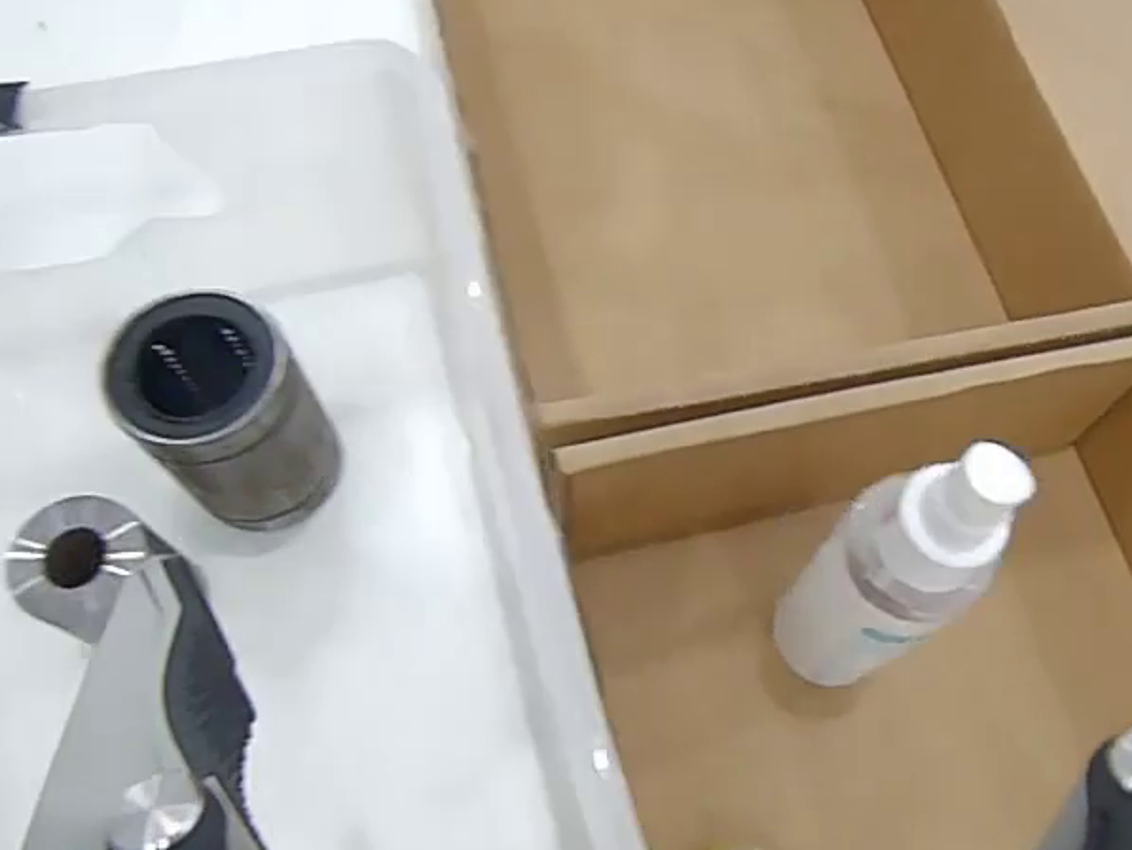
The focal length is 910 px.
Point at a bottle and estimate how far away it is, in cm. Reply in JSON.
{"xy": [918, 547], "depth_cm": 20.7}
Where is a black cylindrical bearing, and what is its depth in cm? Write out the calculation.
Position in the image: (201, 380)
Opposite edges: (136, 315), (321, 500)
Size in the image = √((321 − 136)² + (500 − 315)²) = 262 px
Physical size ≈ 7.8 cm
Distance = focal length × physical size / size in the image = 910 × 7.8 / 262 = 27.1 cm
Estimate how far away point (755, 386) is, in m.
0.274
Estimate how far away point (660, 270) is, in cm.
36.0
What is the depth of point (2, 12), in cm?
38.4
